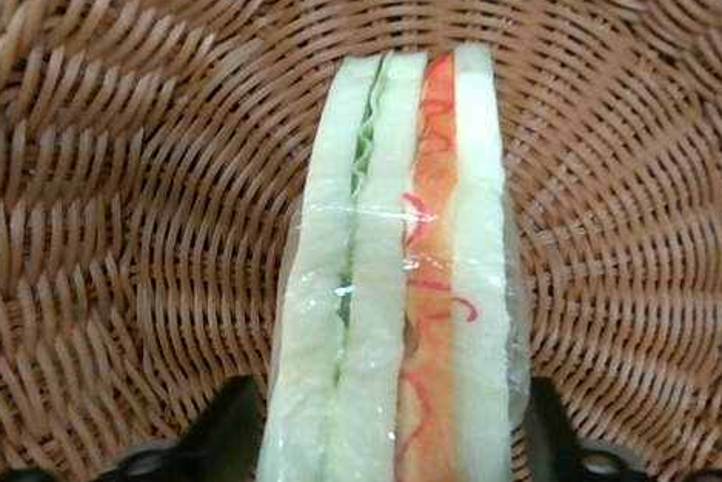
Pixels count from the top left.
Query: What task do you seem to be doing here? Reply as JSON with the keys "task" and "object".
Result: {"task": "picking up or putting down an item in a woven container", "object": "wrapped sandwich"}
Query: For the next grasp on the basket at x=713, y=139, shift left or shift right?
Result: Aligning the TCP with the basket at x=713, y=139 requires a shift to the right.
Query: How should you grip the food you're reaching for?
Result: Close your fingers gently on its sides so the soft bread doesn't get squashed and the filling stays in.
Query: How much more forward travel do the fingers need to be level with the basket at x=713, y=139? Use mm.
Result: Moving straight along its axis, the tool tip reaches the level of the basket at x=713, y=139 after 59 millimeters.
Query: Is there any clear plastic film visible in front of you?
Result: Yes, there is.
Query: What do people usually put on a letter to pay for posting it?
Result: A postage stamp
